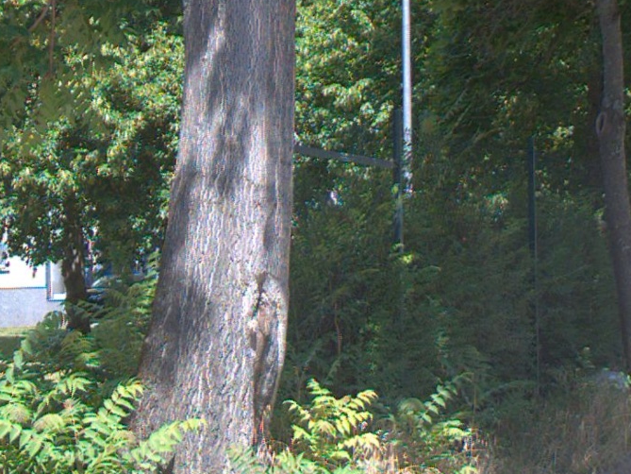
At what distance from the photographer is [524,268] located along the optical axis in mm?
11116

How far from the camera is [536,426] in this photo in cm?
941

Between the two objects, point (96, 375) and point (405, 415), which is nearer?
point (96, 375)

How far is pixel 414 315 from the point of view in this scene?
29.7 ft

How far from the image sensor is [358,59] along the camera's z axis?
21028 millimetres

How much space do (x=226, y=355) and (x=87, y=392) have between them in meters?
0.68

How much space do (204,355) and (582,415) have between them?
4464 millimetres

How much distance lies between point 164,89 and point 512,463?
44.9 feet

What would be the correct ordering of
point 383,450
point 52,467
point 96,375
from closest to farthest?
point 52,467, point 96,375, point 383,450

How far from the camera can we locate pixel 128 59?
714 centimetres

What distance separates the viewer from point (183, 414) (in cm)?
601

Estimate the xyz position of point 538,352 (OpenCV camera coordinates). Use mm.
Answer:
(1681, 835, 11853)

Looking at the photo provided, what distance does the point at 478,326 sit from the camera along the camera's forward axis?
998 centimetres

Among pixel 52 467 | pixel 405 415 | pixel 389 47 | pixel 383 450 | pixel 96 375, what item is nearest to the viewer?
pixel 52 467

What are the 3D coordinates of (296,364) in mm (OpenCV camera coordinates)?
(-97, 600, 7545)

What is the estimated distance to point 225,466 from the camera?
19.5ft

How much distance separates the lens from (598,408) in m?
10.1

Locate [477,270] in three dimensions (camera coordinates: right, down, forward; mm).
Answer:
(1039, 206, 10052)

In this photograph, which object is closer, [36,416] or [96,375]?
[36,416]

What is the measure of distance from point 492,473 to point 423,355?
65.1 inches

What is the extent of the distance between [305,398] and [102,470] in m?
1.80

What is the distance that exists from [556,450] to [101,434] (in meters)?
4.28

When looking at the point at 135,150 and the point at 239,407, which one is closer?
the point at 239,407
